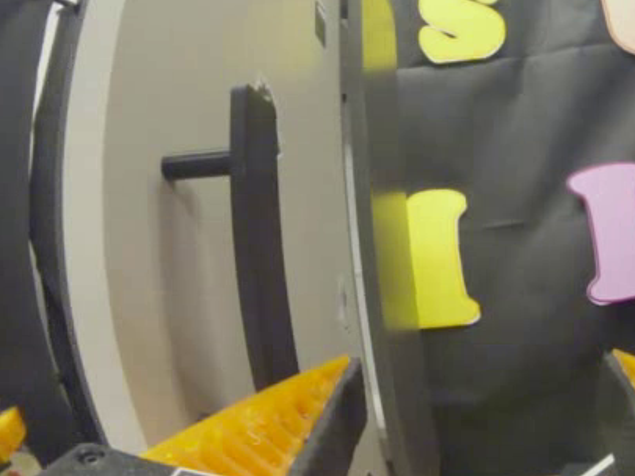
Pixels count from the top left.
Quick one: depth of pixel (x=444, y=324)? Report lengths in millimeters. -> about 871 mm
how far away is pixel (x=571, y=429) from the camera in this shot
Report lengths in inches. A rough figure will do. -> about 31 in
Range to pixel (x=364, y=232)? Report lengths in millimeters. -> about 430 mm
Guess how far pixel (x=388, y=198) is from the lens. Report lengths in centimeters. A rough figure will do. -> about 52 cm
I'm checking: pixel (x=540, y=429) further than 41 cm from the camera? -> yes
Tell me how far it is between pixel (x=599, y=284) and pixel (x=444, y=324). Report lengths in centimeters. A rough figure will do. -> about 29 cm
